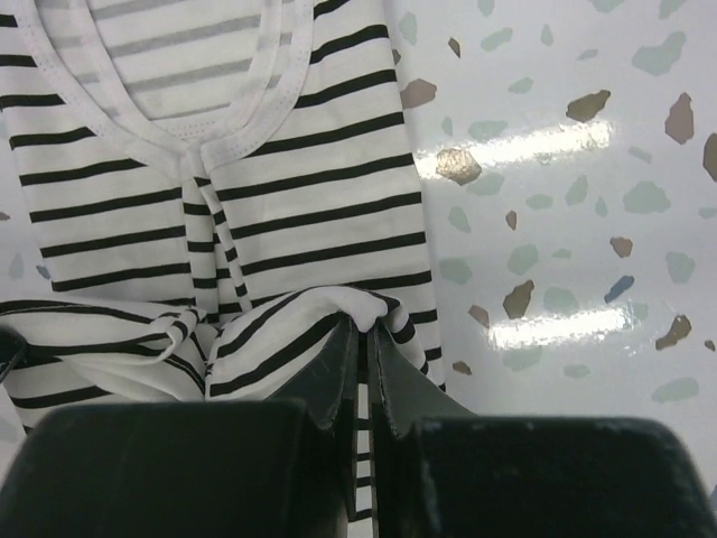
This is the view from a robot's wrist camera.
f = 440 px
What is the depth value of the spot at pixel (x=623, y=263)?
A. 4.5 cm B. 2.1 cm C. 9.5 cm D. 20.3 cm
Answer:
D.
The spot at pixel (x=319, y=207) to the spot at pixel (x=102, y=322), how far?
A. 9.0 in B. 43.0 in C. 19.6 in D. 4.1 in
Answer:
D.
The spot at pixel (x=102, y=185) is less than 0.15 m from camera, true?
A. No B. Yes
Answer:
A.
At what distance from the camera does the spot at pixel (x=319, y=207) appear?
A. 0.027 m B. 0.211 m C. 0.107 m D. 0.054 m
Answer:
B.
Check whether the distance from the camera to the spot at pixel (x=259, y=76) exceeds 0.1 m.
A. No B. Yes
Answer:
B.
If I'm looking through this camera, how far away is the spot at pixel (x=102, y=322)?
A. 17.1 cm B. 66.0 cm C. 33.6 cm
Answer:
A.
